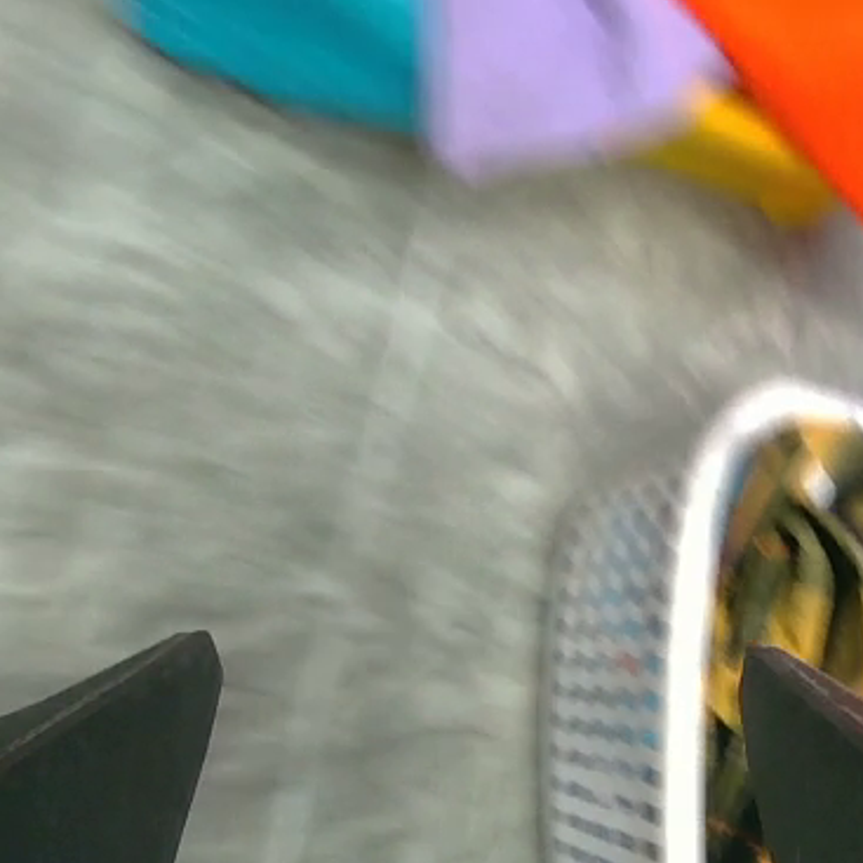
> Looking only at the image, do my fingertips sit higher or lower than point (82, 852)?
Higher.
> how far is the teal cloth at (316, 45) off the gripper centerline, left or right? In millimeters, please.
51 mm to the left.
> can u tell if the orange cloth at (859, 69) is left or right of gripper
Right.
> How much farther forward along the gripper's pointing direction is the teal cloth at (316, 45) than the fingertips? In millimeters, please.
183 mm.
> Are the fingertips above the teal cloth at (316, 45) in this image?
No.
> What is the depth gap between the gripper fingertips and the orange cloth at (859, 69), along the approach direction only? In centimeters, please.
30.5 cm.
